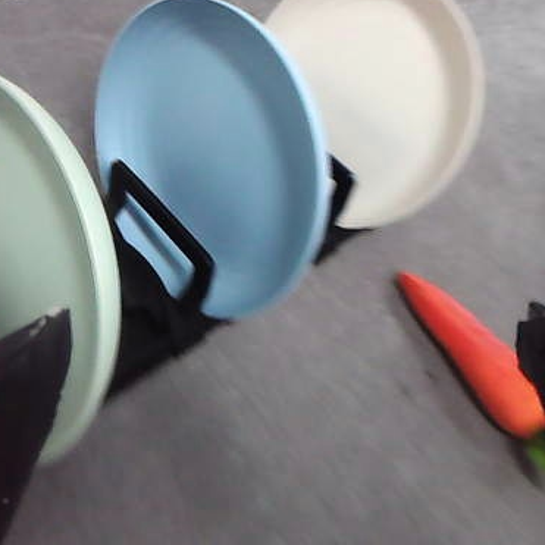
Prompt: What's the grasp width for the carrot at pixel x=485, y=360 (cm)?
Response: Approximately 3 centimeters

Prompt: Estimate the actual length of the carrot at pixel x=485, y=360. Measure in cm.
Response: Approximately 13 centimeters

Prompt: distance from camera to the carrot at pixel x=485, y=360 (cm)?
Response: Approximately 45 centimeters

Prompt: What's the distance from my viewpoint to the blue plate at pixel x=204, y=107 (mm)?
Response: Approximately 435 millimeters

